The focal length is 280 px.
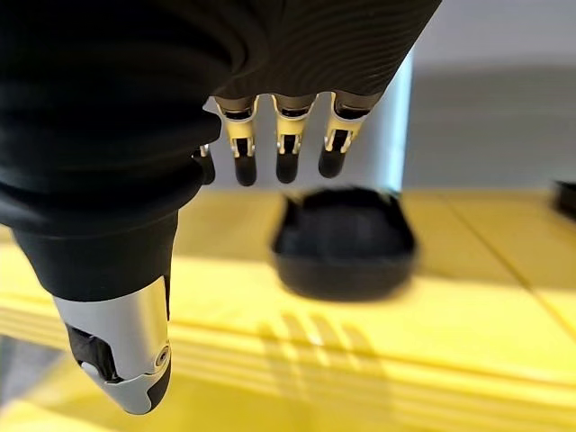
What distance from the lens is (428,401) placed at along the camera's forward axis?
0.190 metres

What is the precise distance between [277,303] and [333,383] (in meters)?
0.079

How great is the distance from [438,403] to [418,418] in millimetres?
18

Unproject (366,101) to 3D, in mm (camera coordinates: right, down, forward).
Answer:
(37, -51, 113)

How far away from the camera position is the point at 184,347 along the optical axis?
0.235 meters

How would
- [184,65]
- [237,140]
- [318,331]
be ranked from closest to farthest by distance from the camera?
[184,65] → [237,140] → [318,331]

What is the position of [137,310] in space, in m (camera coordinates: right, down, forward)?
(-0.035, 0.020, 0.072)

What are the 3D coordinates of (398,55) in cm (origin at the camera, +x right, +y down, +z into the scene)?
(3.5, -5.0, 8.1)

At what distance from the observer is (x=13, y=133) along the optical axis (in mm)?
44

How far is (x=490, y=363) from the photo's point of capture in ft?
0.636

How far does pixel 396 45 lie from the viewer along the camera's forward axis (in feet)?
0.252

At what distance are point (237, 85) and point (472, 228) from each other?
1.459 feet

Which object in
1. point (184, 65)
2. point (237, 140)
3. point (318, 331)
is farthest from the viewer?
point (318, 331)

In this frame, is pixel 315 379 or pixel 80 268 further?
pixel 315 379

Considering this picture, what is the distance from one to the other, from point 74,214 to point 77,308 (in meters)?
0.029

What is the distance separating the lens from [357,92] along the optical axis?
96 mm

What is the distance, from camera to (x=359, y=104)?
11.7 centimetres

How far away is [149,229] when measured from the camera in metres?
0.064

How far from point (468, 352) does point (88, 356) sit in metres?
0.234

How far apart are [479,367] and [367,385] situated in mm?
75

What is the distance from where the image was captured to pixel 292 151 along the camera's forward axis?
0.564 feet

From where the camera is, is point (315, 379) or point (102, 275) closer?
point (102, 275)
